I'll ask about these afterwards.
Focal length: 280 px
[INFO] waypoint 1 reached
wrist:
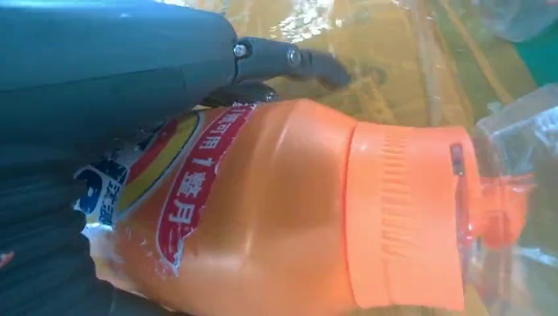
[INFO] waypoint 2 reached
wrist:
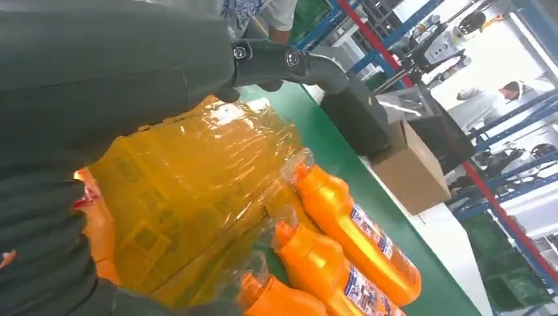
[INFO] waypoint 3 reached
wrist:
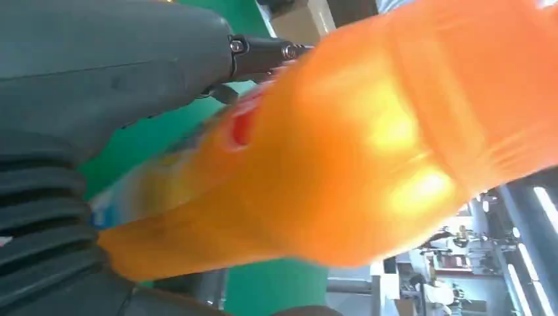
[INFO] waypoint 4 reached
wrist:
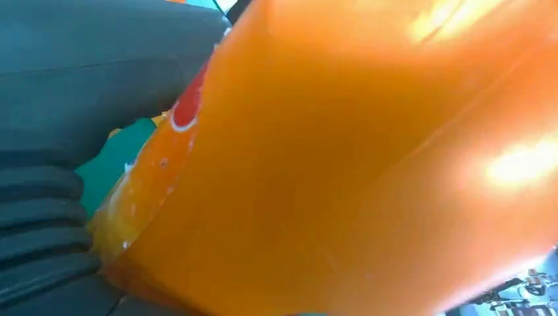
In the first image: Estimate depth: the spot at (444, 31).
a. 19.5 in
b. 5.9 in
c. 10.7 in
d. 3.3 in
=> b
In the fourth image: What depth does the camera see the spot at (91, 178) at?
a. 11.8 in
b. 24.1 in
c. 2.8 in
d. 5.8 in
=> a
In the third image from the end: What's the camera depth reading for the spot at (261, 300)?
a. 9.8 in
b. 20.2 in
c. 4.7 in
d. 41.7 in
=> a
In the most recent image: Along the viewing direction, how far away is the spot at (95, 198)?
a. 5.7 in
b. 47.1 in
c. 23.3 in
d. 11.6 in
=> d
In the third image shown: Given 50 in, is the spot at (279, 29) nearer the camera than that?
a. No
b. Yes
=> b
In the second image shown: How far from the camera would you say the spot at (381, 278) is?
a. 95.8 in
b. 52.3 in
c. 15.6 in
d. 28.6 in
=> c
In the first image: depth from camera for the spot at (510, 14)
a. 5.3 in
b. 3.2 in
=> a
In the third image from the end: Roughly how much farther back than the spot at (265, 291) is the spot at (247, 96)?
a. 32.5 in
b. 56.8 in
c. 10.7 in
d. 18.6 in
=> c
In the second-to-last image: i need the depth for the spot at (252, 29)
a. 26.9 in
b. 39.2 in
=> a
